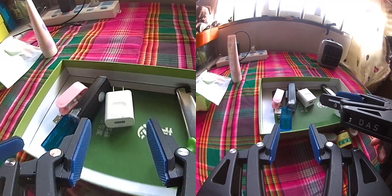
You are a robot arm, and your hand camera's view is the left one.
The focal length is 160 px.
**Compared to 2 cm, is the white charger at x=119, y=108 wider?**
Yep

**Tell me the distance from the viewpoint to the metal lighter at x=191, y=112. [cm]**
Roughly 17 cm.

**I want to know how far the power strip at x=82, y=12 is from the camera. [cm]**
The power strip at x=82, y=12 sits about 40 cm away.

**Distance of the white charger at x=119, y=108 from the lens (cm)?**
It's roughly 18 cm from the lens.

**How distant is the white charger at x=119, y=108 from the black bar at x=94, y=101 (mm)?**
That's roughly 33 mm.

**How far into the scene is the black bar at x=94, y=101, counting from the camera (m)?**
0.19 m from the camera.

